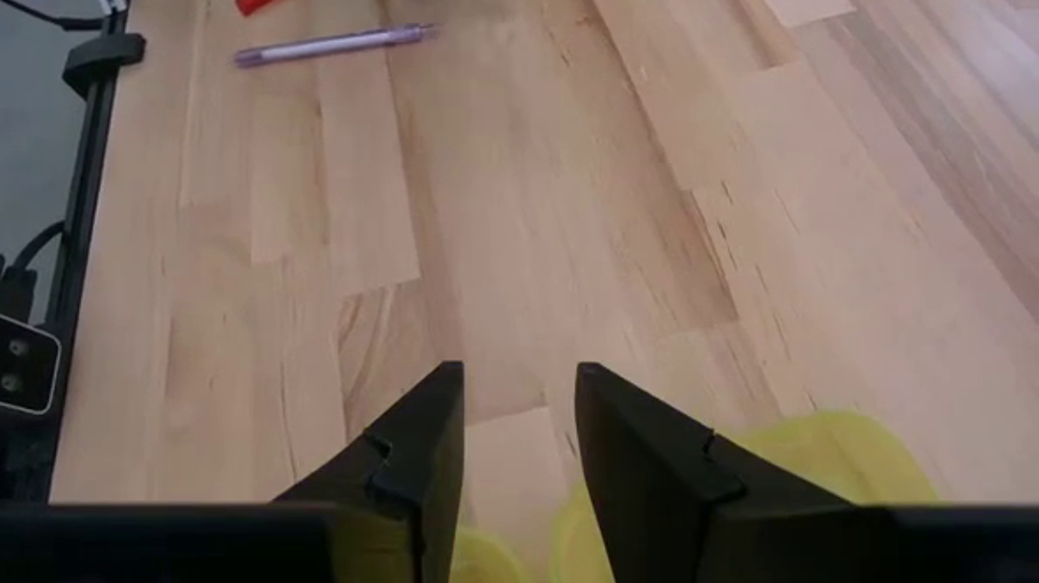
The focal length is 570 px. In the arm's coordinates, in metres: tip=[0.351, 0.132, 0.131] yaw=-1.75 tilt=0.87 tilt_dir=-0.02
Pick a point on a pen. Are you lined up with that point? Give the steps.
Pen: pixel (408, 34)
Spot straight below the gripper: (563, 498)
Error right in the image ≈ -0.078 m
Error up in the image ≈ 0.288 m
Image right, in the arm's axes = (cos(yaw), sin(yaw)) = (cos(-1.75), sin(-1.75)) = (-0.178, -0.984)
Image up, in the arm's axes = (-sin(yaw), cos(yaw)) = (0.984, -0.178)
Move = error right × image right + error up × image up = -0.078 × (-0.178, -0.984) + 0.288 × (0.984, -0.178) = (0.297, 0.025) m
Goal = tip + move = (0.351, 0.132) + (0.297, 0.025) = (0.648, 0.157) m
Distance to move = √(0.297² + 0.025²) = 0.298 m
Lined up (within 0.02 m)? 0.298 ≥ 0.02, so no
